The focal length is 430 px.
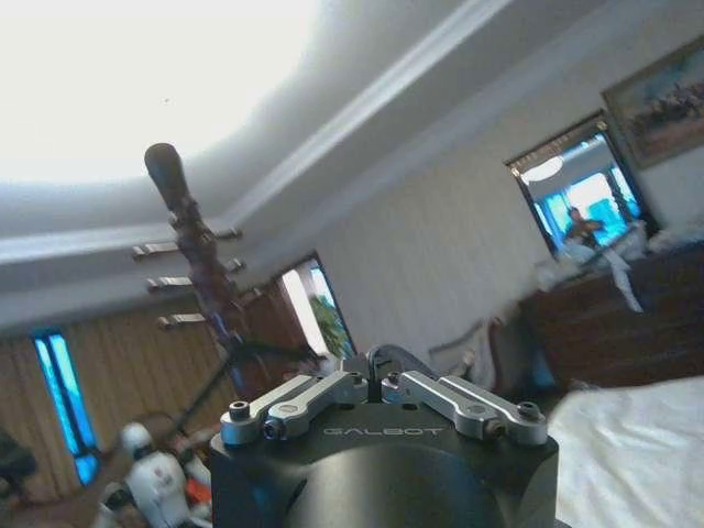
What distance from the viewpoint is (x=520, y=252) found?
351.6cm

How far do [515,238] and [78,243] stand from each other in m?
3.451

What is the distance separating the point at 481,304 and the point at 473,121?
1.567 m

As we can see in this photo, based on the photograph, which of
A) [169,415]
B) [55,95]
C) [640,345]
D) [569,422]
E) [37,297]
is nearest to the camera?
[569,422]

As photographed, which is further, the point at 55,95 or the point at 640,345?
the point at 640,345

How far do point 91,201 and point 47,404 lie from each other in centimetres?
245.4

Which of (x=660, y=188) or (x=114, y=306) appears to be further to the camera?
(x=114, y=306)

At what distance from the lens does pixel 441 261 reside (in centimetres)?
400.0

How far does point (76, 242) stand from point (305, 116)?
2.006 m

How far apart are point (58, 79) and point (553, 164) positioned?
10.135 ft

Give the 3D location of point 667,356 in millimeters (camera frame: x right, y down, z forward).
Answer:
(1950, 545, 2590)

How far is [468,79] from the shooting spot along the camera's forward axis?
10.305 ft

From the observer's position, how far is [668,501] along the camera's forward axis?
2.945 ft

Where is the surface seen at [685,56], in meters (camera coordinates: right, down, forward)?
(2.108, -1.310, 2.652)

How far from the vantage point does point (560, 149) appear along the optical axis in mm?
3150

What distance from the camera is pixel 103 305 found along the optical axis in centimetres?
427.4

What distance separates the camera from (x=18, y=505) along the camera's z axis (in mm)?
3471

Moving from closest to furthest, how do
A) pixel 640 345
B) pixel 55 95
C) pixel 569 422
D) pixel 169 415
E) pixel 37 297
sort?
1. pixel 569 422
2. pixel 55 95
3. pixel 640 345
4. pixel 37 297
5. pixel 169 415

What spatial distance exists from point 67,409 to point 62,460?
465mm

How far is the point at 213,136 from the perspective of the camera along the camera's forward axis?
9.038 ft

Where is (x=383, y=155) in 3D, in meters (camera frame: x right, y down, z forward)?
(0.346, -1.044, 4.023)

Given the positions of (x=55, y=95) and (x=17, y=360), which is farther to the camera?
(x=17, y=360)

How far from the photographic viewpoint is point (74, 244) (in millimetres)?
3264
